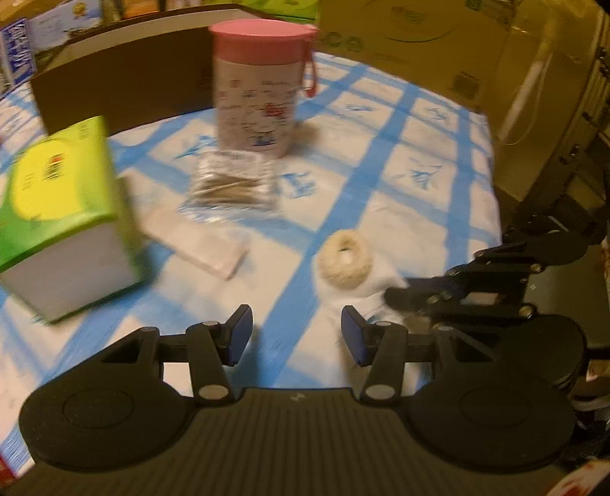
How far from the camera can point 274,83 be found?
22.2 cm

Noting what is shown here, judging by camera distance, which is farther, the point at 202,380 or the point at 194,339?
the point at 194,339

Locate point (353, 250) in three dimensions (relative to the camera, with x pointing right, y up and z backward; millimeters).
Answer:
(41, -7, -208)

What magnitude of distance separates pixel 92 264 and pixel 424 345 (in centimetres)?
18.3

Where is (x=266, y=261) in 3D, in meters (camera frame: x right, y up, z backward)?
(-0.024, -0.015, -0.217)

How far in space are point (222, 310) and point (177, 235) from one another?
0.07 metres

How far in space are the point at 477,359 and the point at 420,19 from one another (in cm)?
61.0

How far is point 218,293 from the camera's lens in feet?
0.64

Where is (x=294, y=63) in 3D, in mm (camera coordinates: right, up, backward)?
(-3, 157, -217)

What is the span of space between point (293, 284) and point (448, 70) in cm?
55.6

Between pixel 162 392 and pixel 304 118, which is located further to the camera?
pixel 304 118

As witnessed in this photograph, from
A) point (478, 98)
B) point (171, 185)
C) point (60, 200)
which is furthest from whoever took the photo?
point (478, 98)

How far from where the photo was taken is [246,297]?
19.7 centimetres

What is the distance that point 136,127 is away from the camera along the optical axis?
30.4 centimetres

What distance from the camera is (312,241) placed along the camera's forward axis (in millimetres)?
234

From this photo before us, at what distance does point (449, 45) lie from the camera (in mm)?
409

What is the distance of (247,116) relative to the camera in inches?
9.59

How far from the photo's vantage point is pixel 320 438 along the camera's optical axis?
4.5 centimetres

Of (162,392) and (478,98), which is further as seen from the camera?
(478,98)

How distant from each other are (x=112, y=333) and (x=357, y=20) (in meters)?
0.67

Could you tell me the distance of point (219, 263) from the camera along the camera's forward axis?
20.7cm

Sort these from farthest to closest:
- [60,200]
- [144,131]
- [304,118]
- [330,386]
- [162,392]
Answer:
[304,118] → [144,131] → [330,386] → [60,200] → [162,392]

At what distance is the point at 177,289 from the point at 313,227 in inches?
4.81
